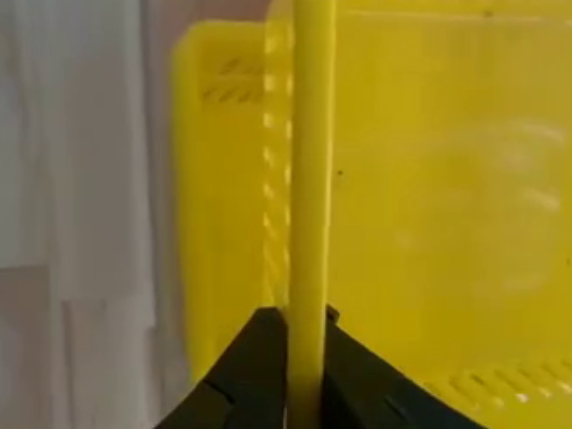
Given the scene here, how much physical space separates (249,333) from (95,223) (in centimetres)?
26.4

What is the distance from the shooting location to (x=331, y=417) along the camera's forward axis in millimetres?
76

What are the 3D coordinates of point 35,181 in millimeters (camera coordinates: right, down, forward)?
(-144, -19, 316)

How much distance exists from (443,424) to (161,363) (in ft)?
1.016

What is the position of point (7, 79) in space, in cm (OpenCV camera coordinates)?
(-15.7, -7.6, 30.9)

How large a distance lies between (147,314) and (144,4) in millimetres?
190

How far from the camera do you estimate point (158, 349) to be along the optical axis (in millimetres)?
350

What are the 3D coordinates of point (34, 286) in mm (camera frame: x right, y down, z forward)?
(-146, 41, 316)

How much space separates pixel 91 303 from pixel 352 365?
0.926 ft

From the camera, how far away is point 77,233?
12.86 inches

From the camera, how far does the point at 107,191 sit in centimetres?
33.4

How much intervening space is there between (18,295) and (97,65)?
0.142 meters

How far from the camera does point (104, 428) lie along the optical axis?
33.5 centimetres

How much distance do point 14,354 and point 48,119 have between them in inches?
5.38

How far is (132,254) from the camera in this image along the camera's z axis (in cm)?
34.1

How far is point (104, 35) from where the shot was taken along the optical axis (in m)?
0.333

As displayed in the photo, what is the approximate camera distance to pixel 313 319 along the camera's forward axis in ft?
0.266

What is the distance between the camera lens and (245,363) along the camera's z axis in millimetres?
79
